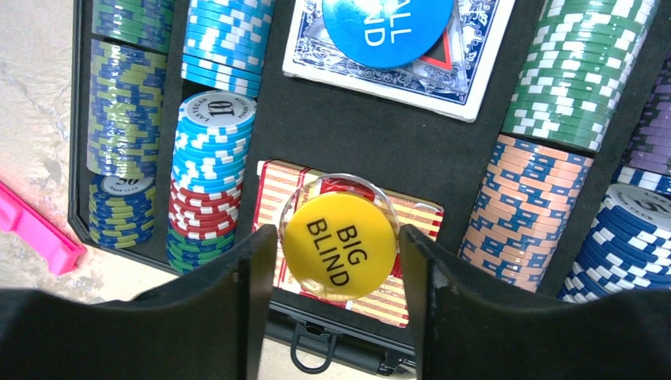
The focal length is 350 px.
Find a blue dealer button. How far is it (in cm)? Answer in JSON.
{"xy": [388, 20], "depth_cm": 13.0}
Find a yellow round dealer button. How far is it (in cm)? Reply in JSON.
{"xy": [340, 245], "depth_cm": 15.3}
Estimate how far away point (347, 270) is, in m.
0.155
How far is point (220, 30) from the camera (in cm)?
14.9
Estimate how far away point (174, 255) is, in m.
0.186
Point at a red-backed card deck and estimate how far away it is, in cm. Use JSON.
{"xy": [277, 186], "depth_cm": 16.8}
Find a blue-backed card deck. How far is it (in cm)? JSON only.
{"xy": [316, 55], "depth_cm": 15.2}
